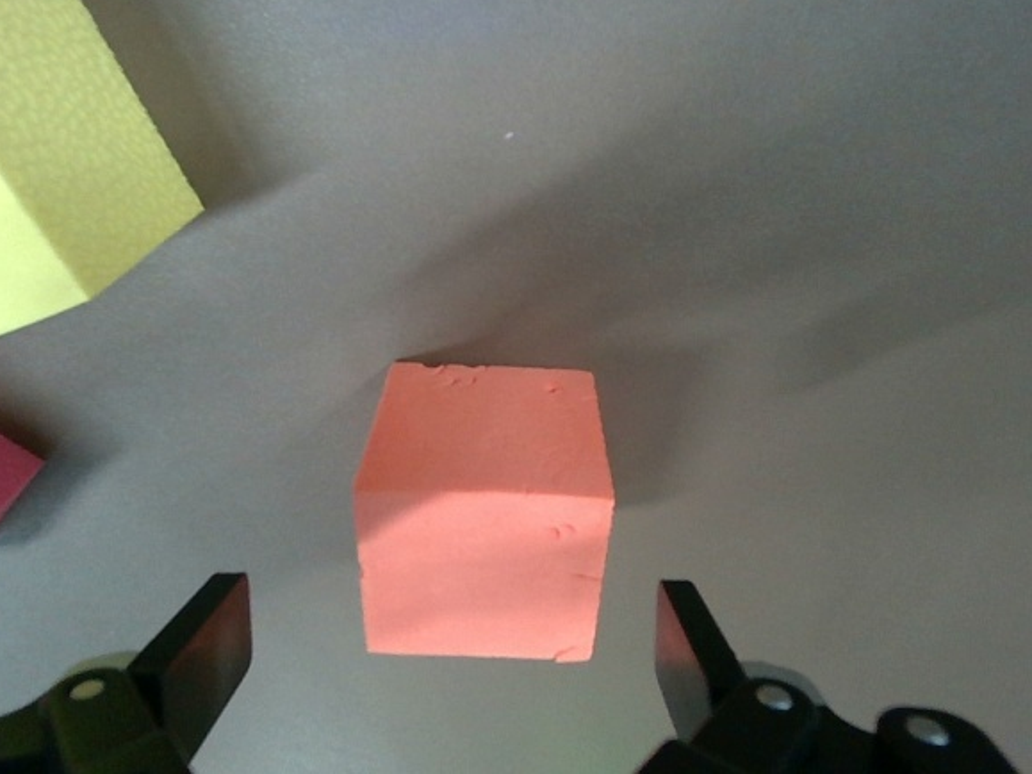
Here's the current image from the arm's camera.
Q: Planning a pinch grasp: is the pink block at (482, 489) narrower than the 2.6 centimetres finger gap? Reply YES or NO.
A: NO
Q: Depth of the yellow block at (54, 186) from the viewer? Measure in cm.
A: 13.8 centimetres
